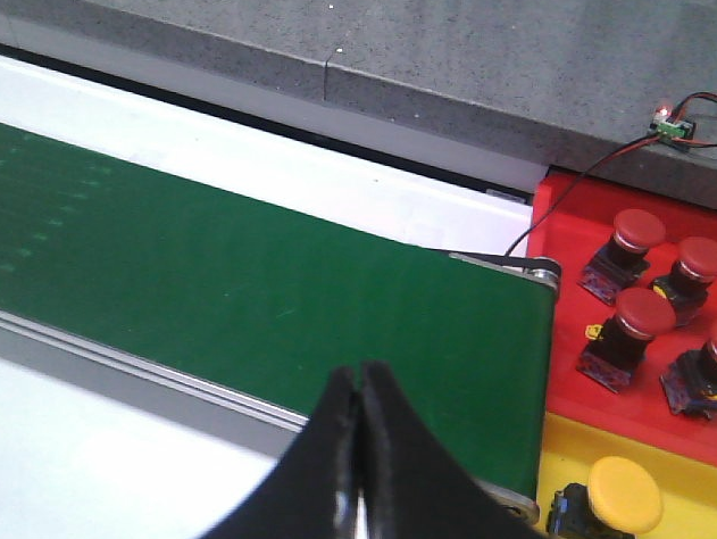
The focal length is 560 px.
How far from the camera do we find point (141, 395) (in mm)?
380

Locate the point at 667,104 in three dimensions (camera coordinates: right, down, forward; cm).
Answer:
(27.9, -14.9, 50.8)

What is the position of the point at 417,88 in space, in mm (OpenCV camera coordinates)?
(52, -159, 488)

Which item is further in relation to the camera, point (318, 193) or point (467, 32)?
point (467, 32)

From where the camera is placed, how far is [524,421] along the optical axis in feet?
1.046

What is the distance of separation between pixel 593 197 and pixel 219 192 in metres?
0.333

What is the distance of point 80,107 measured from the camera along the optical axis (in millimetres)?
580

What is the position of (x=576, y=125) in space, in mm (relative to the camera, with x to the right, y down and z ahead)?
(183, -121, 472)

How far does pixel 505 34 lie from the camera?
56.8cm

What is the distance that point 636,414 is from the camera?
0.404m

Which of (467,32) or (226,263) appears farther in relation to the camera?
(467,32)

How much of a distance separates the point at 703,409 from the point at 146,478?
14.55 inches

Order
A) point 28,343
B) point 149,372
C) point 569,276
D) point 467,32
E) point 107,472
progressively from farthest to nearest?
point 467,32 → point 569,276 → point 28,343 → point 107,472 → point 149,372

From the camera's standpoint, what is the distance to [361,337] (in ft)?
1.131

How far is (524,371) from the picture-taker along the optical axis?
34.0cm

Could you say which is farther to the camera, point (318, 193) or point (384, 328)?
point (318, 193)

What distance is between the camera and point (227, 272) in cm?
36.7

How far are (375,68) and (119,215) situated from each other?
0.840 feet

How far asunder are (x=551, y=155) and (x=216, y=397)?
0.348m

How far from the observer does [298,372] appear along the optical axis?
0.324 meters

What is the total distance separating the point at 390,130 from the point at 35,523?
412 millimetres

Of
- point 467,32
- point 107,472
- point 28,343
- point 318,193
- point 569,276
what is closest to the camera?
point 107,472

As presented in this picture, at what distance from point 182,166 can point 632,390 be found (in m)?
0.431
